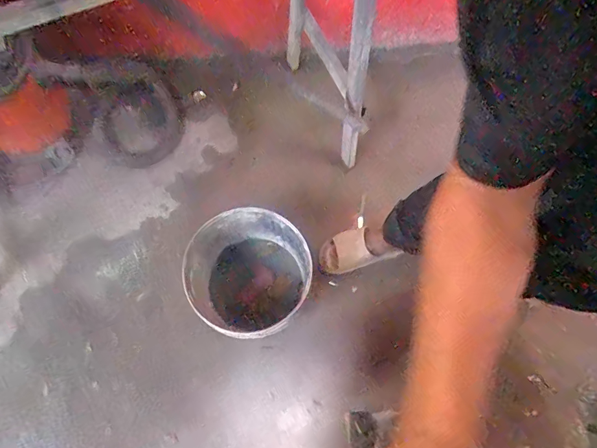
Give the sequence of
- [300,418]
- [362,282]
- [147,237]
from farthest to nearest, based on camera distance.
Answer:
[147,237] > [362,282] > [300,418]

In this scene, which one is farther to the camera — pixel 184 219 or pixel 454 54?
pixel 184 219

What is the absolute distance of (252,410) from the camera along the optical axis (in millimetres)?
1098

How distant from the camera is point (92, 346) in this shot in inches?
47.02

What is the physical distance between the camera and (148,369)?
1199mm

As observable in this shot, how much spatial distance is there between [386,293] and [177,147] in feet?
2.606

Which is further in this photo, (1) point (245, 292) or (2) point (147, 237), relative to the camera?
(2) point (147, 237)

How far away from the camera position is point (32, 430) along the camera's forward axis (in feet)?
3.611

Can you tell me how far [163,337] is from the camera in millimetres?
1222

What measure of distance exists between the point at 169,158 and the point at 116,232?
0.311 m

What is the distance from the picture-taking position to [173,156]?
1.285 metres

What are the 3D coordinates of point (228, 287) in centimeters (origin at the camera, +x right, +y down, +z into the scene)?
(-19.8, 18.1, 114.4)

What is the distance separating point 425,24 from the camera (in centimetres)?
124.0

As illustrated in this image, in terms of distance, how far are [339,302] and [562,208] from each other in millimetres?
925

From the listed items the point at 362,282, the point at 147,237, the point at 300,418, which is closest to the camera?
the point at 300,418

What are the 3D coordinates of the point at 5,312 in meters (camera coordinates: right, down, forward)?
(-0.838, 0.253, 1.150)

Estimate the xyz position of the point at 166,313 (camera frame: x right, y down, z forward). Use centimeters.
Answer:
(-40.4, 27.2, 122.8)

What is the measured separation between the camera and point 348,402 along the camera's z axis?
1.125 m

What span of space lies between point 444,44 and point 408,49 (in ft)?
0.540

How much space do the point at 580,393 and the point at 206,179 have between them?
1344 mm

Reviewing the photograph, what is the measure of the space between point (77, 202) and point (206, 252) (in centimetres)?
47.0

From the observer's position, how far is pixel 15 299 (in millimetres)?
1181

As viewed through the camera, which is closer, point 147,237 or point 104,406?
point 104,406
